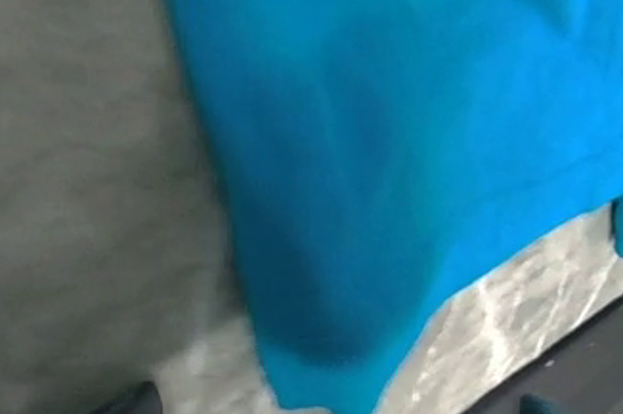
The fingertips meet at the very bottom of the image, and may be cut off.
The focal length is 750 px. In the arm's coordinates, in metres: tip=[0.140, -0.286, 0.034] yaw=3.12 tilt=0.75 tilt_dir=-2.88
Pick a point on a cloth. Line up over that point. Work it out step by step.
Cloth: pixel (450, 54)
Spot straight below the gripper: (268, 349)
Gap right in the image ~ 0.047 m
Gap up in the image ~ 0.054 m
Image right, in the arm's axes = (cos(yaw), sin(yaw)) = (cos(3.12), sin(3.12)) = (-1.000, 0.022)
Image up, in the arm's axes = (-sin(yaw), cos(yaw)) = (-0.022, -1.000)
Move = gap right * image right + gap up * image up = 0.047 * (-1.000, 0.022) + 0.054 * (-0.022, -1.000) = (-0.048, -0.053) m
Goal = tip + move = (0.140, -0.286) + (-0.048, -0.053) = (0.092, -0.339) m
Distance to move = sqrt((-0.048)**2 + (-0.053)**2) = 0.072 m
Lined up to begin with (within 0.02 m)? 0.072 >= 0.02, so no
